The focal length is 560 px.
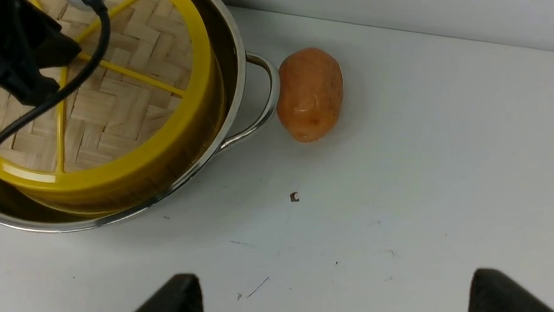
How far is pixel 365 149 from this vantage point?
51.7 centimetres

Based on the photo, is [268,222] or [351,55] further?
[351,55]

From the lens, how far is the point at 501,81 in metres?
0.529

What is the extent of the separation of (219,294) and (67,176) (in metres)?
0.155

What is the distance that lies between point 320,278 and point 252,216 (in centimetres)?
8.3

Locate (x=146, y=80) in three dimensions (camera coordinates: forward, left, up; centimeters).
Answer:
(45.7, 10.4, 6.0)

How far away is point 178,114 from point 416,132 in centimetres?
22.0

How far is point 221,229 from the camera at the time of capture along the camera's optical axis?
1.646 feet

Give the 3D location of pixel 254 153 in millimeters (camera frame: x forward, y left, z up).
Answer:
(530, 21, 3)

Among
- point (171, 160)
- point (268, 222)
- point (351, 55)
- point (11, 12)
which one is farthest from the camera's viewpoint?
point (351, 55)

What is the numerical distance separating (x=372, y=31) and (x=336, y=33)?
37 mm

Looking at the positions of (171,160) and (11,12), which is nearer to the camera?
(11,12)

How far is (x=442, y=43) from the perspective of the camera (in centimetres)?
55.5

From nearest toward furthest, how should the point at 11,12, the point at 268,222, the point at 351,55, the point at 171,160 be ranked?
the point at 11,12 → the point at 171,160 → the point at 268,222 → the point at 351,55

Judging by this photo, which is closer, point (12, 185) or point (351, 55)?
point (12, 185)

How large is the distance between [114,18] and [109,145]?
0.112m

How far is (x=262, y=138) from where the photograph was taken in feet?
1.756

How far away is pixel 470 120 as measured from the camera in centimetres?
51.6

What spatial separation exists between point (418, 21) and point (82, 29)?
314 millimetres

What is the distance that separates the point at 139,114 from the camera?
0.450m

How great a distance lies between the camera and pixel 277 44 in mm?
579

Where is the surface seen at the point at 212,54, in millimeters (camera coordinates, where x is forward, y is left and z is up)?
(483, 54, 86)

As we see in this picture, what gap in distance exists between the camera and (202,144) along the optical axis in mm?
472
